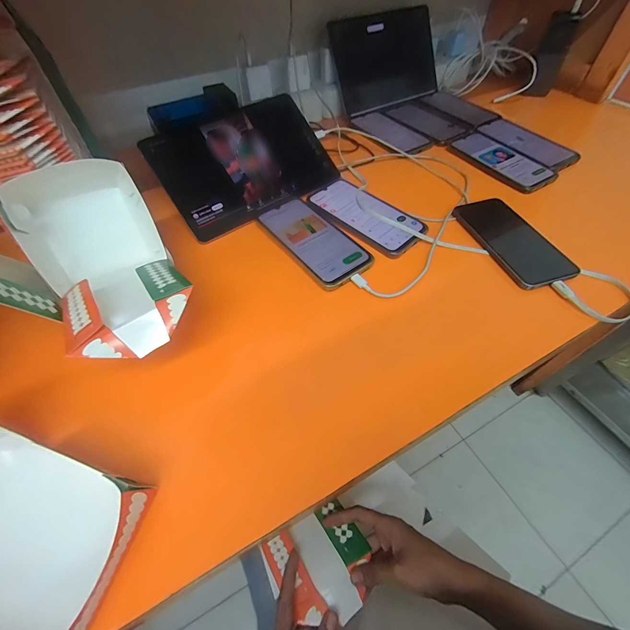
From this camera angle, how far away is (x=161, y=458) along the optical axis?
0.917ft

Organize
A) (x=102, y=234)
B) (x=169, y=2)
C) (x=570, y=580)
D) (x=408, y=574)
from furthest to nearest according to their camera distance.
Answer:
(x=570, y=580) > (x=169, y=2) > (x=102, y=234) > (x=408, y=574)

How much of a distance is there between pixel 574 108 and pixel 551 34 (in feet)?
0.520

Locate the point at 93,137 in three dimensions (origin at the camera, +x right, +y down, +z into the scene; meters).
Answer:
(-0.339, -0.272, 0.463)

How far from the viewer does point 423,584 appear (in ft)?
1.000

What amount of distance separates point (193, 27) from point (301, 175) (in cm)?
33.1

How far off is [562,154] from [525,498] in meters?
0.951

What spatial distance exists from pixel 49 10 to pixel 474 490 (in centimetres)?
141.9

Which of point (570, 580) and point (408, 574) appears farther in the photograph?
point (570, 580)

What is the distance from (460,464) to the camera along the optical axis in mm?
977

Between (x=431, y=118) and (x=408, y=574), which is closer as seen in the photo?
(x=408, y=574)

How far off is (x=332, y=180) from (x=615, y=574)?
3.996 feet

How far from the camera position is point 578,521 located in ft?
2.864

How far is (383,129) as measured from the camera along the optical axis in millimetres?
585

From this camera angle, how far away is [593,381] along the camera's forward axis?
100.6 centimetres

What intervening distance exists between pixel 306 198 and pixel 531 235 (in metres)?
0.311

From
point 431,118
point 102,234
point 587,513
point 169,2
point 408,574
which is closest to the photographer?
point 408,574

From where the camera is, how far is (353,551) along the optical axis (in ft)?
1.155

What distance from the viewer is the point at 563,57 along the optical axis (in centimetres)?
60.3

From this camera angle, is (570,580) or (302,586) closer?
(302,586)

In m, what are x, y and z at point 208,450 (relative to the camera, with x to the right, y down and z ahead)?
(-0.109, 0.139, 0.311)

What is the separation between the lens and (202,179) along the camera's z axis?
0.426 metres

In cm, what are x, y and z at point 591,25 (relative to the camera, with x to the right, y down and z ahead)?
(52.7, -55.1, 57.5)
